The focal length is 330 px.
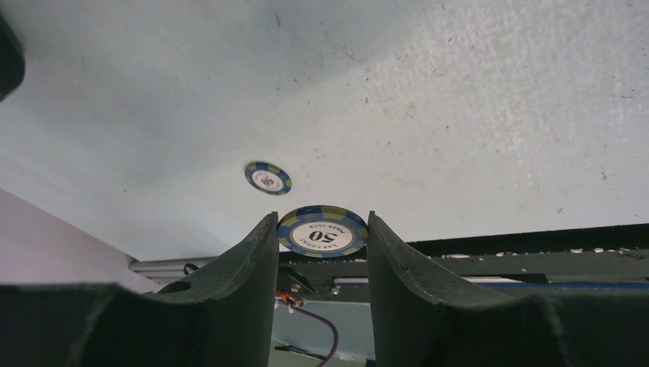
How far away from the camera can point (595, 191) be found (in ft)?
0.66

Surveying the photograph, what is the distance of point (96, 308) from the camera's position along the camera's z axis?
33 millimetres

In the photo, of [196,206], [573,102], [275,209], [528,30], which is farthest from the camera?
[196,206]

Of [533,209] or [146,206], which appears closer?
[533,209]

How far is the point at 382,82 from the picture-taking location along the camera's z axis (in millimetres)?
176

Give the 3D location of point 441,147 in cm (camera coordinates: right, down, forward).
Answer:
(7.0, -2.2, 20.2)

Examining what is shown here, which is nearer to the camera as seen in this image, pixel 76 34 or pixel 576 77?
pixel 576 77

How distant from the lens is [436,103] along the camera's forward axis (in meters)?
0.18

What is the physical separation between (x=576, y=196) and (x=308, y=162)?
17.9 centimetres

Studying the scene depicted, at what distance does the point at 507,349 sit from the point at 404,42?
0.495ft

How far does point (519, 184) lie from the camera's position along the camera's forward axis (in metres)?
0.21

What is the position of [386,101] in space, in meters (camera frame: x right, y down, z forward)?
(0.033, -0.046, 0.185)

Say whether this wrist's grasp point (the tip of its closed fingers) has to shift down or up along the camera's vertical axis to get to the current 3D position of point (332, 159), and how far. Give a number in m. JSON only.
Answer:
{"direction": "up", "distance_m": 0.034}

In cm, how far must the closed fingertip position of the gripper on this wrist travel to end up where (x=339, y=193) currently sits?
11.9

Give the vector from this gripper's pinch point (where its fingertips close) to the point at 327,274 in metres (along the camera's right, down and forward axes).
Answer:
(0.002, 0.006, -0.068)

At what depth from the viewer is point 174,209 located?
37.0 cm

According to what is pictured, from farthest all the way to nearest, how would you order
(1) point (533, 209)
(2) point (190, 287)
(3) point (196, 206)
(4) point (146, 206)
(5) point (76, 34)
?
(4) point (146, 206)
(3) point (196, 206)
(1) point (533, 209)
(5) point (76, 34)
(2) point (190, 287)

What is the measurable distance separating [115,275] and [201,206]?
41.6 cm

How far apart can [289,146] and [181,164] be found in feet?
0.38

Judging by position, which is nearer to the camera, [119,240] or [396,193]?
[396,193]

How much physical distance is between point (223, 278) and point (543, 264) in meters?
0.29

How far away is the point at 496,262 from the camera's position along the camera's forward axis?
0.963 feet

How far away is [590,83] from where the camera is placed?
5.91 inches

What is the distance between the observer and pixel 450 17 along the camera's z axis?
0.14 metres

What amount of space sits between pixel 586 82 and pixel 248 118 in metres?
0.19

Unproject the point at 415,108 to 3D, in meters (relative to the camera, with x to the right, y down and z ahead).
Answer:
(0.050, -0.042, 0.184)

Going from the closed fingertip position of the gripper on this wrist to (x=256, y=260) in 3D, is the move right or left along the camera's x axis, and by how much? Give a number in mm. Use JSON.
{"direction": "left", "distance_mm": 18}
